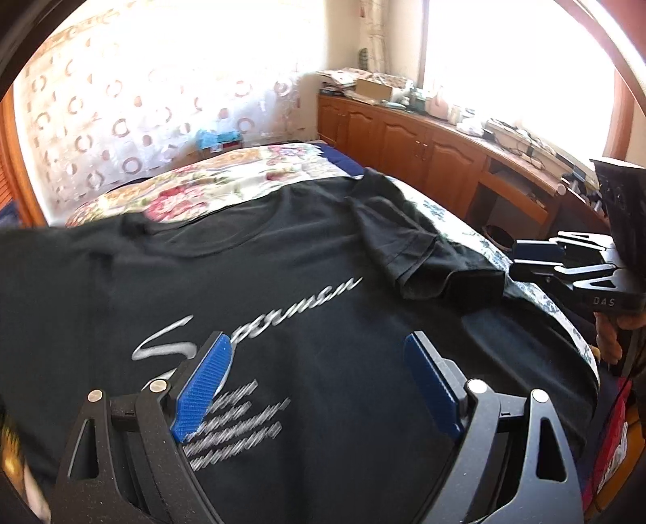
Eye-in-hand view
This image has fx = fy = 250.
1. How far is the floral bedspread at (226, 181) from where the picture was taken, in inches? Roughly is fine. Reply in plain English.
From where the picture was taken, the floral bedspread at (226, 181) is about 35 inches away.
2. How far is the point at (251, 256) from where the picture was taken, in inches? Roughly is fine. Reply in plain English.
From where the picture was taken, the point at (251, 256) is about 9 inches away.
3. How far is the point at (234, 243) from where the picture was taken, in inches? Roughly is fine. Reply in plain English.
From where the picture was taken, the point at (234, 243) is about 9 inches away.
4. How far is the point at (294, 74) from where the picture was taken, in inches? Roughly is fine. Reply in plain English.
From where the picture was taken, the point at (294, 74) is about 57 inches away.
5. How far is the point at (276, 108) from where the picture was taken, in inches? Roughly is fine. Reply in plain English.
From where the picture was taken, the point at (276, 108) is about 62 inches away.
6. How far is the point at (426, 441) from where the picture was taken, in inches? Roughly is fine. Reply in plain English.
From where the picture was taken, the point at (426, 441) is about 5 inches away.
